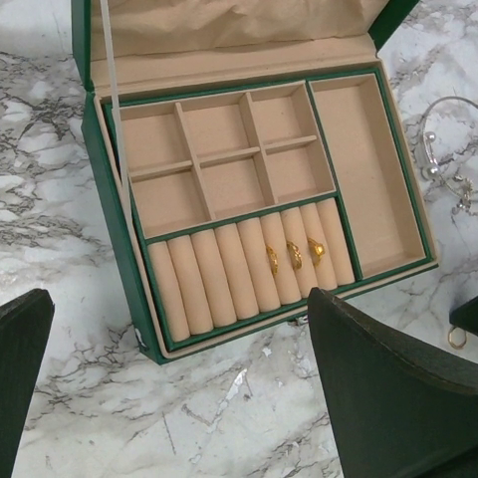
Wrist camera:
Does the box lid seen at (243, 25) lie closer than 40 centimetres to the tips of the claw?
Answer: Yes.
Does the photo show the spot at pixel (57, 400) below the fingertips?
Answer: Yes.
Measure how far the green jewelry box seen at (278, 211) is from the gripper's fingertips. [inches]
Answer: 6 inches.
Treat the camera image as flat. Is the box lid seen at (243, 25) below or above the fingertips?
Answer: Above.
